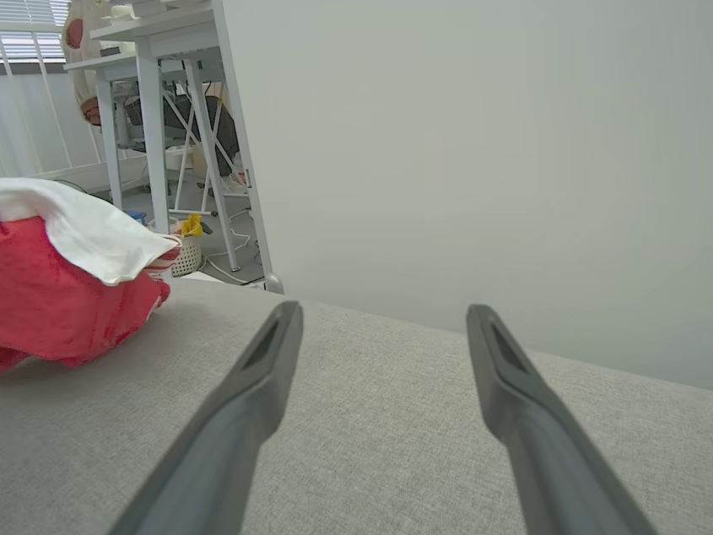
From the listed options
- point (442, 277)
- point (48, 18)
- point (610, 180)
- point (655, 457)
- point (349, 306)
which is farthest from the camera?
point (48, 18)

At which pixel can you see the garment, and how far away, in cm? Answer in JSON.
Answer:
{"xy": [17, 287], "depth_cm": 28.1}

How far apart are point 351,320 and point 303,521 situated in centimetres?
22.9

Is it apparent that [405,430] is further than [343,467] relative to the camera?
Yes

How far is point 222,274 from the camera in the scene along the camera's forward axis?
152.6cm

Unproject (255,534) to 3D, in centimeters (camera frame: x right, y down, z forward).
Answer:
(-5.1, 13.4, 20.5)

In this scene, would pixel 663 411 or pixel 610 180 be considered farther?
pixel 610 180

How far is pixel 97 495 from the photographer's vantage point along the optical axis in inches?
9.40

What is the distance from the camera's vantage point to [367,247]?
67.7cm

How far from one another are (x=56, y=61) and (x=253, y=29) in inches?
104.30

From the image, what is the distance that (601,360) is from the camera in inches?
20.14

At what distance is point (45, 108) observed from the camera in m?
2.540

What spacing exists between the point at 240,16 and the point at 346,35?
0.210 meters

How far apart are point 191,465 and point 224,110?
8.889 feet

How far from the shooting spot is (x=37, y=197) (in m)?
0.283

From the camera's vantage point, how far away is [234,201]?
271.5 cm

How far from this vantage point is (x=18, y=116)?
2.449m

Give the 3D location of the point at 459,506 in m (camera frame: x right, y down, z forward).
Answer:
(0.053, 0.124, 0.209)
